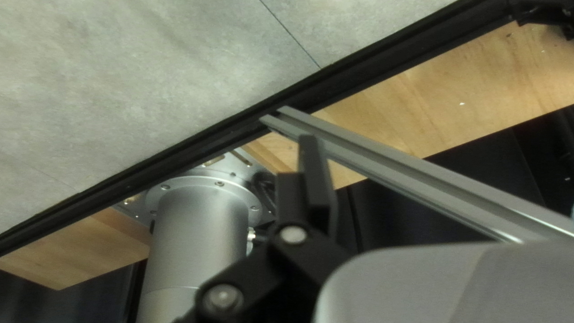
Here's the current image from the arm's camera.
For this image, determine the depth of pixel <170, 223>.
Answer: approximately 17.4 inches
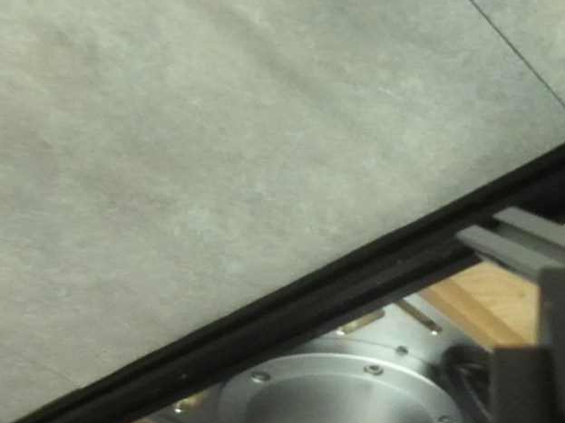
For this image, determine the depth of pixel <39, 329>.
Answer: approximately 18.5 inches
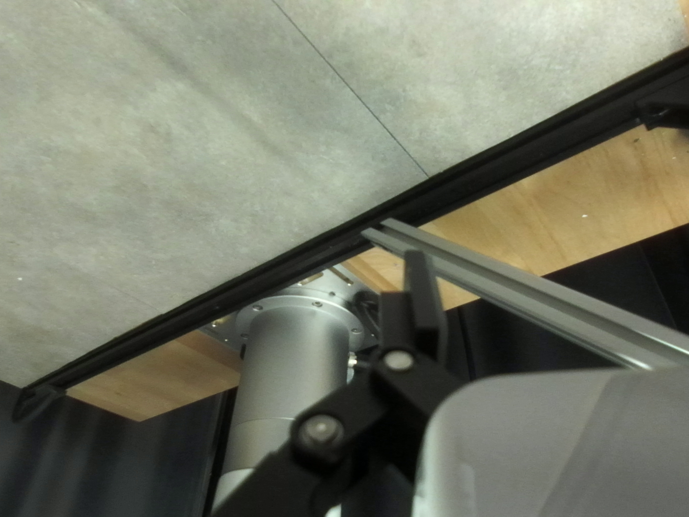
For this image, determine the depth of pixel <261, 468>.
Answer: approximately 3.8 inches
